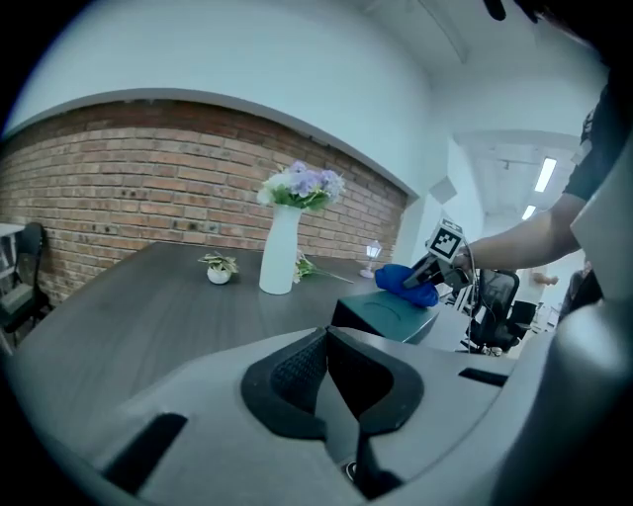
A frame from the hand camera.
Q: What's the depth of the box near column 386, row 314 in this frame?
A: About 10.7 inches from the camera.
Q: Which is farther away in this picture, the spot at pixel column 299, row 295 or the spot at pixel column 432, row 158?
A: The spot at pixel column 432, row 158, by depth.
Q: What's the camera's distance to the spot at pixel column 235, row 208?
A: Depth: 25.6 inches.
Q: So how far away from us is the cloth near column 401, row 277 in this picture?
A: Somewhere near 14.6 inches.
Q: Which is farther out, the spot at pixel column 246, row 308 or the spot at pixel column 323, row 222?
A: The spot at pixel column 323, row 222 lies farther out.
